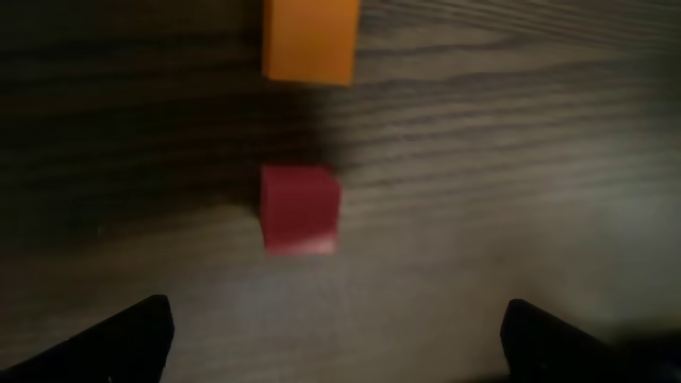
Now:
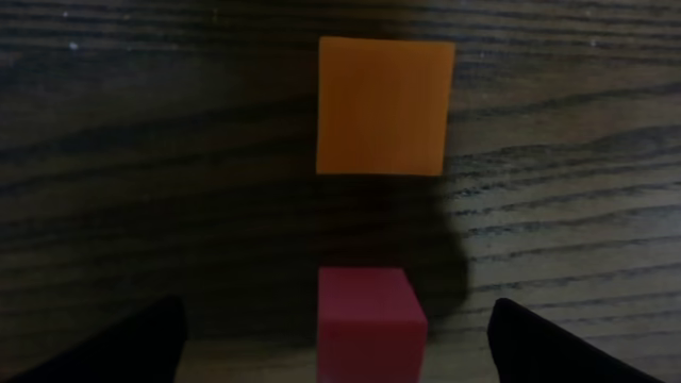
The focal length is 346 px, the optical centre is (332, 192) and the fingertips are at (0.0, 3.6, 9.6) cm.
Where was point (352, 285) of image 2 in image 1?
[288, 173]
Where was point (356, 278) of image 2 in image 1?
[290, 170]
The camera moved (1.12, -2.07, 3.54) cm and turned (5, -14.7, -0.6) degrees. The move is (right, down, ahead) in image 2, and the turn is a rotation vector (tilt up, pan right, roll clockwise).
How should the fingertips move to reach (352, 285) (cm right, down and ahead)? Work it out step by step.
Match in image 1: (288, 173)
Lens distortion: small
With the camera's turn undone = (288, 173) rotated by (-5, 14.7, 0.6) degrees = (377, 203)
Shift in y = 203 − 285 = -82 px
Pixels from centre = 203 − 192 = 11 px
Depth = (focal length × move down − pixels from centre × move ahead) / shift = (346 × (-2.07) − 11 × 3.54) / (-82) = (-716.22 − 38.94) / (-82) = -755.16 / (-82) = 9.2 cm
Right of the camera = (x − centre x) × depth / focal length = (352 − 332) × 9.2 / 346 = 0.5 cm
Down from the camera = (y − centre y) × depth / focal length = (285 − 192) × 9.2 / 346 = 2.5 cm
From the fingertips = (right, down, depth) − fingertips = (0.5, 2.5, 9.2) − (0.0, 3.6, 9.6) = (0.5, -1.1, -0.4) cm
Between the fingers? maybe
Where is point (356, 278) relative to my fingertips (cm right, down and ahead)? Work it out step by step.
Match in image 1: (290, 170)
Lens distortion: small
With the camera's turn undone = (290, 170) rotated by (-5, 14.7, 0.6) degrees = (379, 200)
Shift in y = 200 − 278 = -78 px
Pixels from centre = 200 − 192 = 8 px
Depth = (focal length × move down − pixels from centre × move ahead) / shift = (346 × (-2.07) − 8 × 3.54) / (-78) = (-716.22 − 28.32) / (-78) = -744.54 / (-78) = 9.5 cm
Right of the camera = (x − centre x) × depth / focal length = (356 − 332) × 9.5 / 346 = 0.7 cm
Down from the camera = (y − centre y) × depth / focal length = (278 − 192) × 9.5 / 346 = 2.4 cm
From the fingertips = (right, down, depth) − fingertips = (0.7, 2.4, 9.5) − (0.0, 3.6, 9.6) = (0.7, -1.2, -0.1) cm
Between the fingers? maybe
